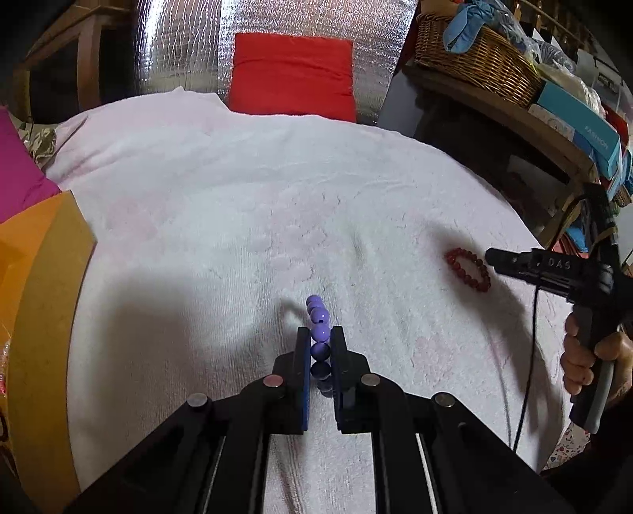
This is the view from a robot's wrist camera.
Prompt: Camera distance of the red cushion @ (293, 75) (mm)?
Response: The red cushion @ (293, 75) is at a depth of 548 millimeters.

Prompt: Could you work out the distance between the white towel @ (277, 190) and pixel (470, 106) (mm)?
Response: The vector from the white towel @ (277, 190) to pixel (470, 106) has a length of 699 millimeters.

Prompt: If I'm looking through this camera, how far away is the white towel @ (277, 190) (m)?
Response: From the viewpoint of this photo, the white towel @ (277, 190) is 0.252 meters away.

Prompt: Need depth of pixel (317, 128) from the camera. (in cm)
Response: The distance between the lens and pixel (317, 128) is 44.2 centimeters.

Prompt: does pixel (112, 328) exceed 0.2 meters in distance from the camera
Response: no

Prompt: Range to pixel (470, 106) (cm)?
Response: Pixel (470, 106) sits 49.3 centimeters from the camera.

